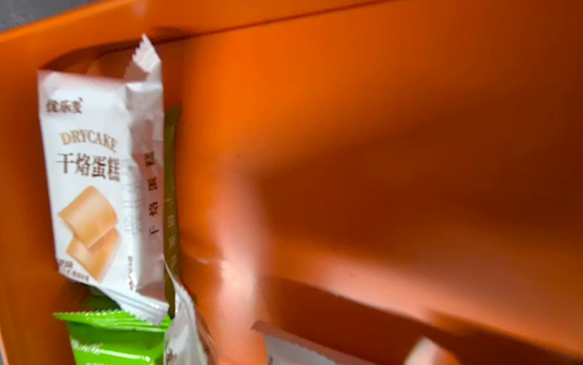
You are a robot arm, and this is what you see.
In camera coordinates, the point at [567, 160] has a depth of 11.5 centimeters.
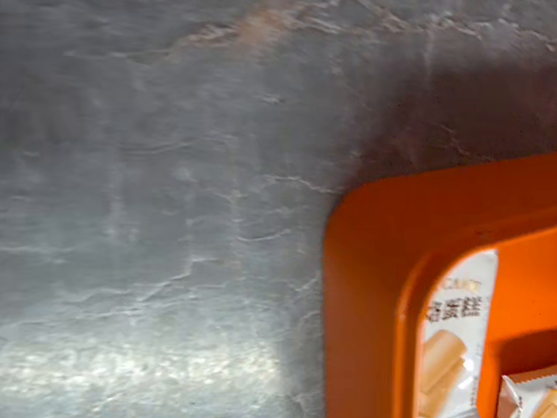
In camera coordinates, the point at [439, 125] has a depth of 19.6 centimeters.
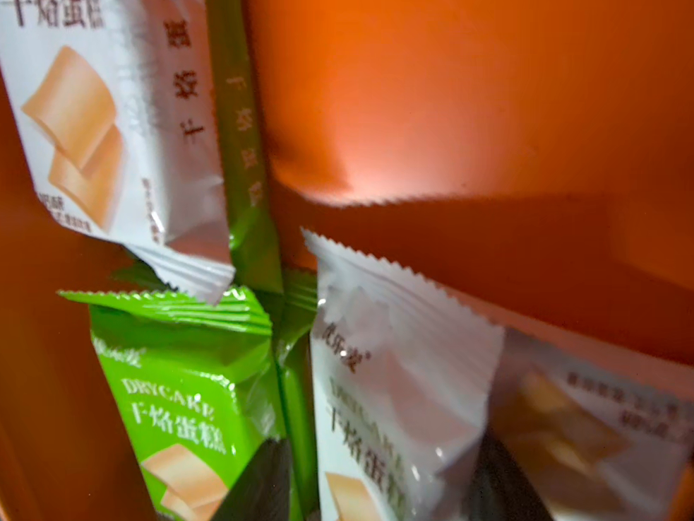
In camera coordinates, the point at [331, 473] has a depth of 11.3 centimeters.
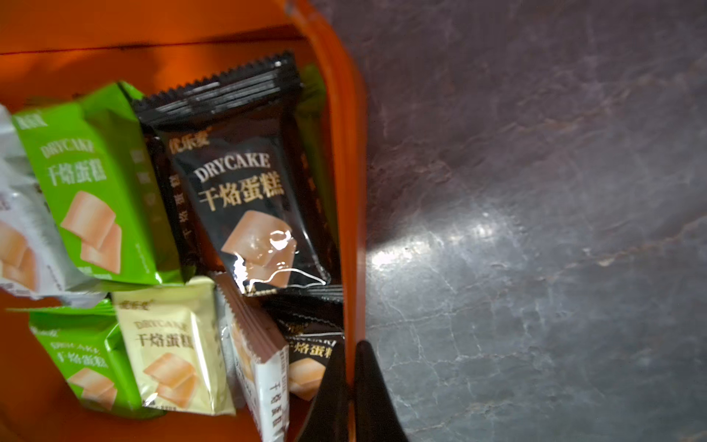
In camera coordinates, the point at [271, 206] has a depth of 9.2 centimeters.
